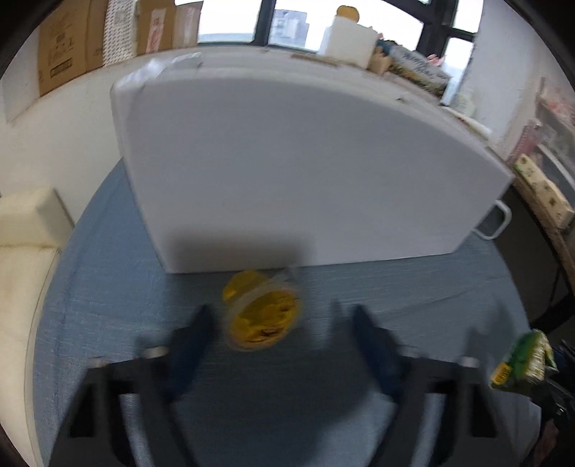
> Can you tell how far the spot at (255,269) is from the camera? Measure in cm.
14.5
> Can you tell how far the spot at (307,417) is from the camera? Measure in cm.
9.4
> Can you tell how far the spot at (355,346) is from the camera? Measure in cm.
12.5
